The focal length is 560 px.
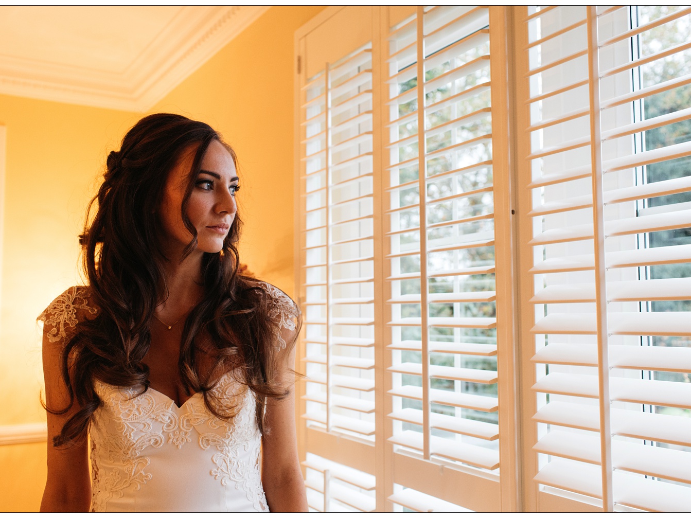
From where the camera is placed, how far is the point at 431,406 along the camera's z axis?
146 centimetres

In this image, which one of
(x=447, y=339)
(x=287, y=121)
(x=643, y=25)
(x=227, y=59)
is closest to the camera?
(x=643, y=25)

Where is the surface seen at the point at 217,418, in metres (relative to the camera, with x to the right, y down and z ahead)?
(-0.28, 0.34, 1.20)

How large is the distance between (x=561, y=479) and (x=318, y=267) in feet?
3.51

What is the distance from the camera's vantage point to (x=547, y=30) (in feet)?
3.83

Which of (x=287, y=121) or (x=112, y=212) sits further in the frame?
(x=287, y=121)

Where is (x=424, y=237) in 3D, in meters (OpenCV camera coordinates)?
(0.19, -0.05, 1.33)

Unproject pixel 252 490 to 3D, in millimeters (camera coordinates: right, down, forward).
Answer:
(-207, 517, 1241)

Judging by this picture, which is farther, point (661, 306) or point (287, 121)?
point (287, 121)

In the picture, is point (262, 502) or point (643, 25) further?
point (262, 502)

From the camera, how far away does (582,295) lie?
1008 mm

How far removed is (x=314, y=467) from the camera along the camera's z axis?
1.74m

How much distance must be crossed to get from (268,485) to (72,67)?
3059mm

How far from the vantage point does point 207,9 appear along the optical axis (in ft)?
8.37

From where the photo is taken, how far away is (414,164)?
4.73 ft

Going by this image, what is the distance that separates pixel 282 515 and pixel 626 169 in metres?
1.03

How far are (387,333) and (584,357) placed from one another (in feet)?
1.94

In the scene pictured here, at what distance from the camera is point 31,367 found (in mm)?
3414

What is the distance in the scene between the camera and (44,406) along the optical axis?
125 cm

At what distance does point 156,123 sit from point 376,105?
2.01 feet

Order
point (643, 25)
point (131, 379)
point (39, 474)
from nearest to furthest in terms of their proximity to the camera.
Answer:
point (643, 25) < point (131, 379) < point (39, 474)

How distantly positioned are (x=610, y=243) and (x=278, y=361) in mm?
772

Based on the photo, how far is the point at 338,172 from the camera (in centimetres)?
193
